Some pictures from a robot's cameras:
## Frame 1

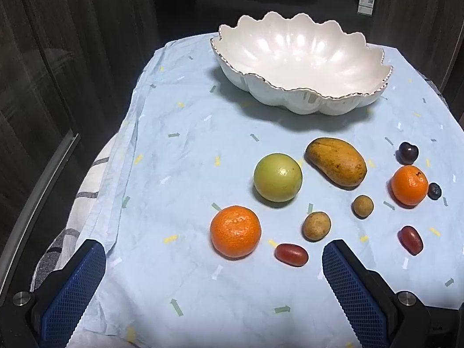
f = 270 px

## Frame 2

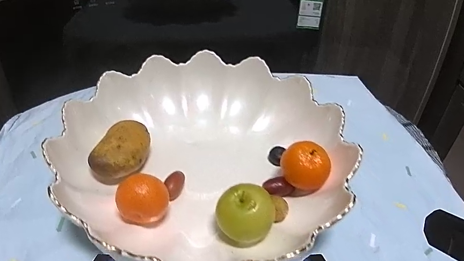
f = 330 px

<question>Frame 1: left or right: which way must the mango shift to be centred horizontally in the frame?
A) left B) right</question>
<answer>A)</answer>
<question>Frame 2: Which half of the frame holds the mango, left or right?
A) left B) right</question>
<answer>A)</answer>
